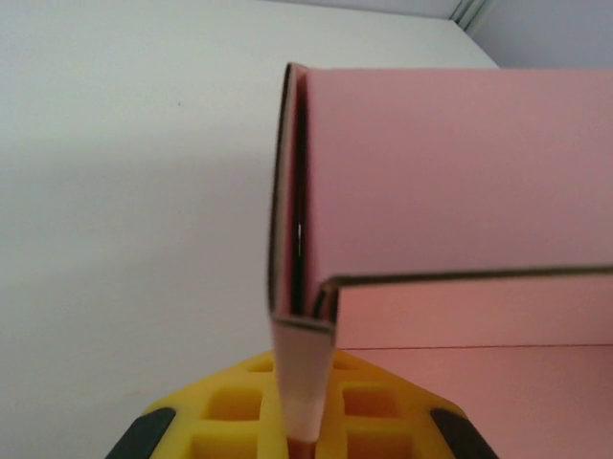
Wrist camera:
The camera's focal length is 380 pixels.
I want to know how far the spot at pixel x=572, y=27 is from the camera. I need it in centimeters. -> Its depth is about 54.6 centimeters.
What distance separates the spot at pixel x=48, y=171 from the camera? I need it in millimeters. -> 231 millimeters, roughly.
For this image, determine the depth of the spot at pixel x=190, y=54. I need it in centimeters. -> 34.0 centimeters or so.
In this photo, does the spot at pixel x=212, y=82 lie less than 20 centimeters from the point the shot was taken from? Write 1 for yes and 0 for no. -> 0
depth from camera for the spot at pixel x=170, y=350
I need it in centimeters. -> That's 19.9 centimeters.
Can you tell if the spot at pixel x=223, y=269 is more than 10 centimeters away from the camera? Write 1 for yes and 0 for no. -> 1
